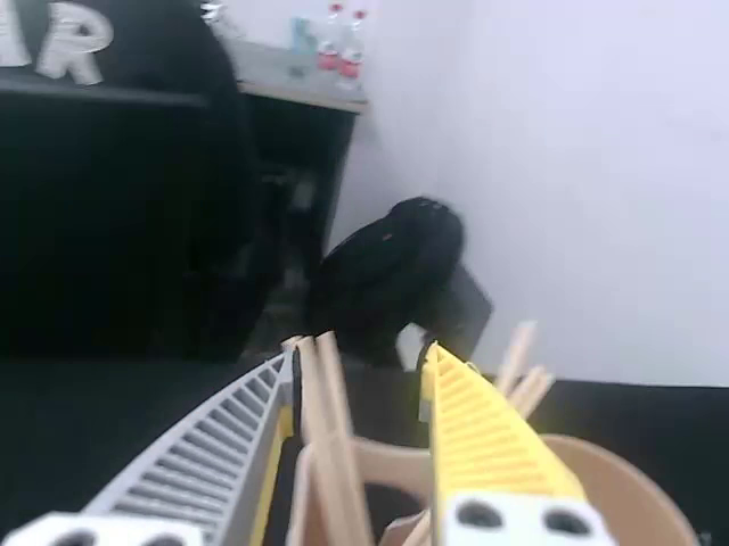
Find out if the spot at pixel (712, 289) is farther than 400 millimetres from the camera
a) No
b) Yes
b
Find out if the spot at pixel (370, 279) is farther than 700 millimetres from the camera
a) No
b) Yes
b
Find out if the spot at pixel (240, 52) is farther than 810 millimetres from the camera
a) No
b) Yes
b
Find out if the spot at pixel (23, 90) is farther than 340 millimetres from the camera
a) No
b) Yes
b
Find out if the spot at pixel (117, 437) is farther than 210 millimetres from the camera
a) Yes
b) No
a
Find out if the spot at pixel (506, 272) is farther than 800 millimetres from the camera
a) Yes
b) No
a
